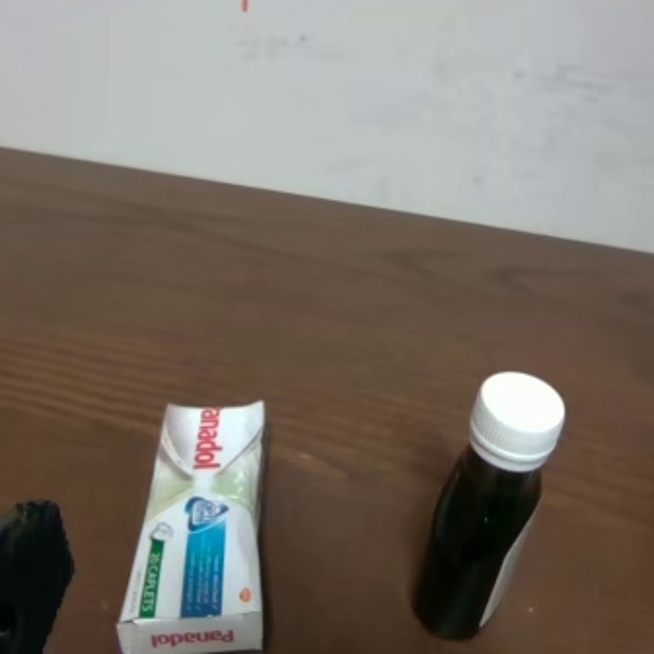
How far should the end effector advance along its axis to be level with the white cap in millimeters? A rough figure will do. 106 mm.
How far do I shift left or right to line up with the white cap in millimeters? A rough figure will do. Right: 56 mm.
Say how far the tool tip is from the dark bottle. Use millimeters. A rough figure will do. 138 mm.
